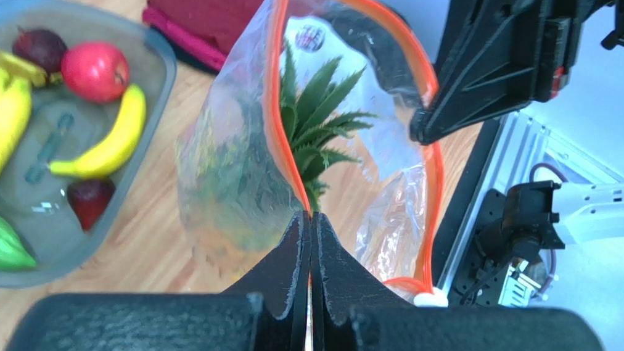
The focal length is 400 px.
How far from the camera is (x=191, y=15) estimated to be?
2.007 feet

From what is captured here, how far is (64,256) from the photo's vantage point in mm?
457

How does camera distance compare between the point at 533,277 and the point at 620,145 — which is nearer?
the point at 533,277

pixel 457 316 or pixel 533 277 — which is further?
pixel 533 277

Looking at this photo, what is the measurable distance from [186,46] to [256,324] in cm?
63.8

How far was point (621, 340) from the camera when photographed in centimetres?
61.1

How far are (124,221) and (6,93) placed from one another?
0.207m

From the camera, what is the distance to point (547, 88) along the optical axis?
241 mm

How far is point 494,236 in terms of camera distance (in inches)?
22.95

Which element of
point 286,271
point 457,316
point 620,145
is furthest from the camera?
point 620,145

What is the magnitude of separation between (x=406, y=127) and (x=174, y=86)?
1.514 feet

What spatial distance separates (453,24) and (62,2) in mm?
607

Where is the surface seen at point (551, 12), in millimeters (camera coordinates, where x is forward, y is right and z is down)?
(225, 137, -93)

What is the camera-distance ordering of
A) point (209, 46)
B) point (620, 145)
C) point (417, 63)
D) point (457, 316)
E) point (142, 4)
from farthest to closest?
point (620, 145) > point (142, 4) > point (209, 46) > point (417, 63) > point (457, 316)

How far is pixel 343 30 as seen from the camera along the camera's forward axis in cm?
23.0

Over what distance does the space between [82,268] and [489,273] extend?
1.802 ft

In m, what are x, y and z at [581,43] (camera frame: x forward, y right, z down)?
(0.636, 0.435, -0.213)

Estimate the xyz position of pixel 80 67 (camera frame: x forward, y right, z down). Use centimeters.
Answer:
(50.7, -29.5, -13.8)

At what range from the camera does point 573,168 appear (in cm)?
74.3

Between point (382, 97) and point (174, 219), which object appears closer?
point (382, 97)

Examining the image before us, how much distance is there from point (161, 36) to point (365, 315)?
0.677 metres

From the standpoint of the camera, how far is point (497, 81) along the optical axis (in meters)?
0.240

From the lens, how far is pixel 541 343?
0.103ft
